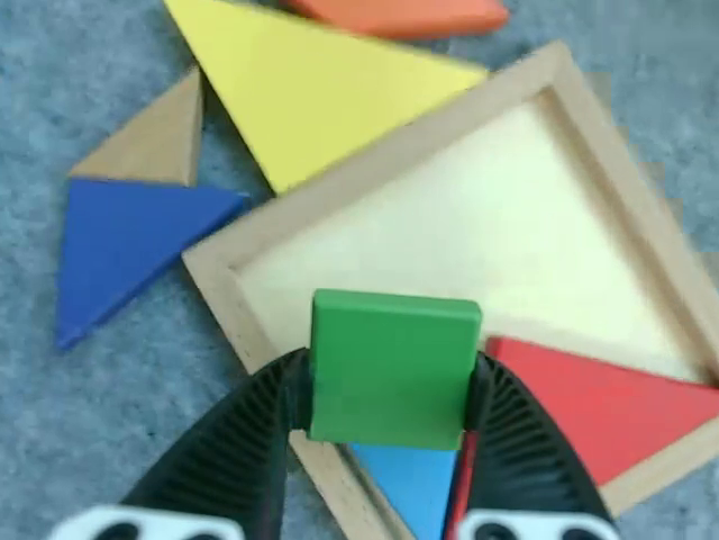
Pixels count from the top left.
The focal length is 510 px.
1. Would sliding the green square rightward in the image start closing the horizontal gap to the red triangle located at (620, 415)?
Yes.
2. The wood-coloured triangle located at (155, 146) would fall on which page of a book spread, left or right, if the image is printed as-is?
Left.
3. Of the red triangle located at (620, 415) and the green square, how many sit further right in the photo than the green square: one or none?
One.
